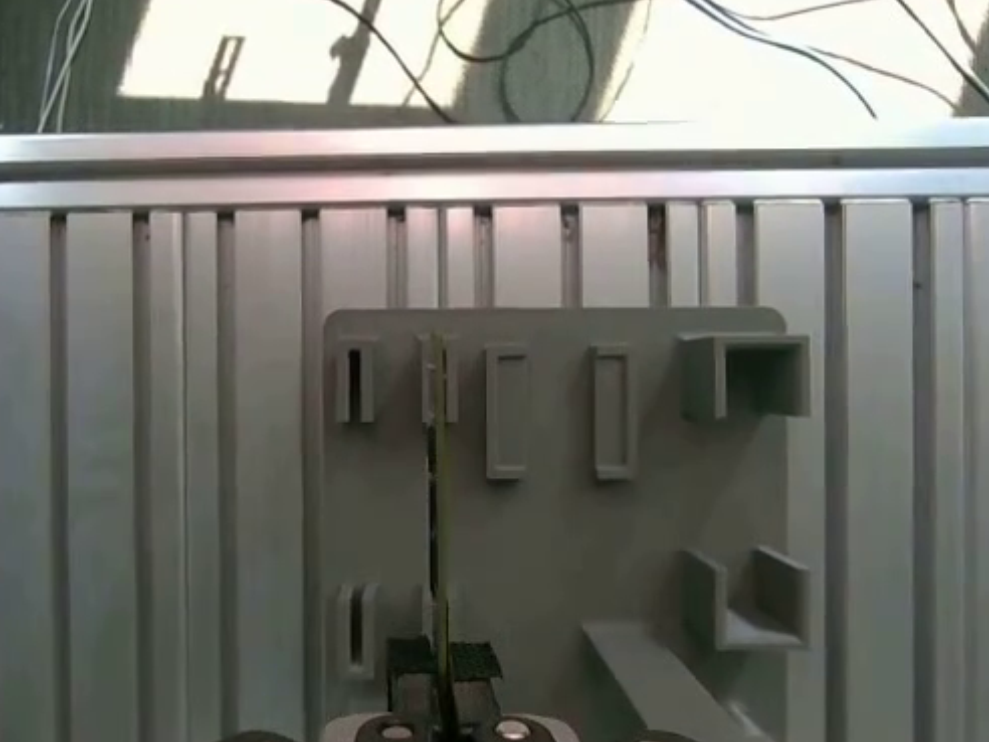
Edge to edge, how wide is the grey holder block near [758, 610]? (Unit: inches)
2.0

